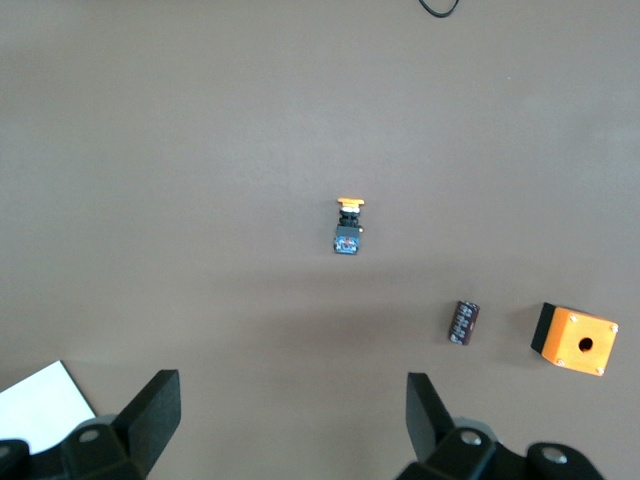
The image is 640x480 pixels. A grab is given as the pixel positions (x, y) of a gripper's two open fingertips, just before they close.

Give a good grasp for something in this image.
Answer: [[444, 315], [479, 324]]

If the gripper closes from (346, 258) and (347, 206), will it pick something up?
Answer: No

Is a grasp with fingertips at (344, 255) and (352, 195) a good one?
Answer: Yes

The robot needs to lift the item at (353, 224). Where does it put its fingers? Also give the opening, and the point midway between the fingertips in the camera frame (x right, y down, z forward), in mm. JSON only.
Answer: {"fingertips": [[329, 223], [367, 228]], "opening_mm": 57, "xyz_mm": [39, -23, 575]}

